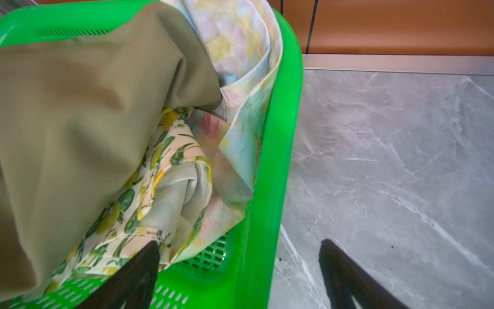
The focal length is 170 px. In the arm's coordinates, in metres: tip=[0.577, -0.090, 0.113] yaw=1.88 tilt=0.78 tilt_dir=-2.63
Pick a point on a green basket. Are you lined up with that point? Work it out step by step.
Green basket: pixel (223, 279)
Going straight down, the gripper lands at: (241, 249)
Error right in the image ≈ -0.034 m
Error up in the image ≈ -0.043 m
Image right, in the arm's axes = (cos(yaw), sin(yaw)) = (cos(1.88), sin(1.88)) = (-0.304, 0.953)
Image up, in the arm's axes = (-sin(yaw), cos(yaw)) = (-0.953, -0.304)
Move = error right · image right + error up · image up = -0.034 · (-0.304, 0.953) + (-0.043) · (-0.953, -0.304) = (0.051, -0.019) m
Goal = tip + move = (0.577, -0.090) + (0.051, -0.019) = (0.628, -0.109) m
Distance to move = √(0.051² + (-0.019)²) = 0.054 m
Lined up (within 0.02 m)? 0.054 ≥ 0.02, so no
